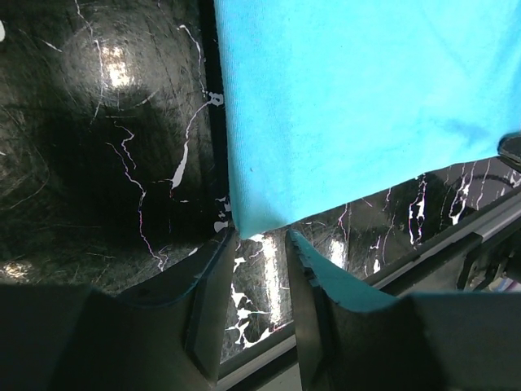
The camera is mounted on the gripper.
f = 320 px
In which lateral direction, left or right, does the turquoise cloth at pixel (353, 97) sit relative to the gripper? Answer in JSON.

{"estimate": "right"}

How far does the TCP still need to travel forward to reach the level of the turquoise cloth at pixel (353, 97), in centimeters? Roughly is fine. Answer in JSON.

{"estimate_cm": 5}

